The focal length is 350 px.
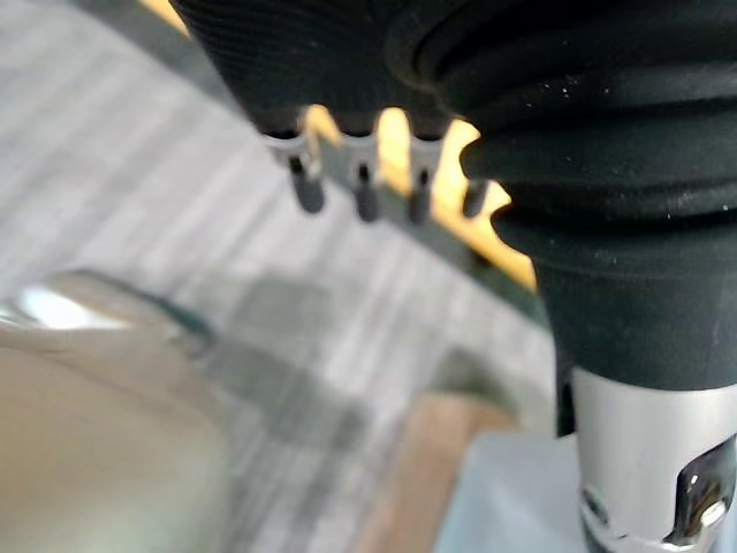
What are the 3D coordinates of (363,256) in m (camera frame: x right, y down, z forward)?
(-0.028, -0.056, 0.619)

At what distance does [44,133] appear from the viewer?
469 millimetres

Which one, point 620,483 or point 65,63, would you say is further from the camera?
point 65,63

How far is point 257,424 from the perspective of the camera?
491mm

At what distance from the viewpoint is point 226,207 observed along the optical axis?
0.543 meters

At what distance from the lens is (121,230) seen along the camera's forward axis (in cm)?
48.1

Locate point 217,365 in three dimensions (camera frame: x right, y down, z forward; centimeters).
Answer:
(-22.8, 11.0, 48.9)

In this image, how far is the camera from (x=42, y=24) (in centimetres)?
49.3

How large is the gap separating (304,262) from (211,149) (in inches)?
9.06

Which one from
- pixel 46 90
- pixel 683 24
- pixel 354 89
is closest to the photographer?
pixel 683 24

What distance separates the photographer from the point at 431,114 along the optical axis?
3.85 inches

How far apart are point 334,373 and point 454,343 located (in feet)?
0.779

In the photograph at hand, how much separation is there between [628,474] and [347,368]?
51.4 centimetres

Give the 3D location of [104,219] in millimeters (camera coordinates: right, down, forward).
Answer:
(-377, -93, 476)

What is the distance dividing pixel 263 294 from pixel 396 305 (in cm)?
23.0

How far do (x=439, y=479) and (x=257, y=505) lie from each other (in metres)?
0.248

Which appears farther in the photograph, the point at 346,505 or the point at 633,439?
the point at 346,505

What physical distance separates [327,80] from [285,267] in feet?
1.624

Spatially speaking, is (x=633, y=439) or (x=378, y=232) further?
(x=378, y=232)

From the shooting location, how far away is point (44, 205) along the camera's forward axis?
17.81 inches

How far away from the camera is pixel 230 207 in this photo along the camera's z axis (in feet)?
1.789

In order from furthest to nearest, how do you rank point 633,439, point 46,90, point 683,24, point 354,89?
point 46,90 → point 354,89 → point 633,439 → point 683,24

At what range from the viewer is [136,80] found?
53.1 centimetres
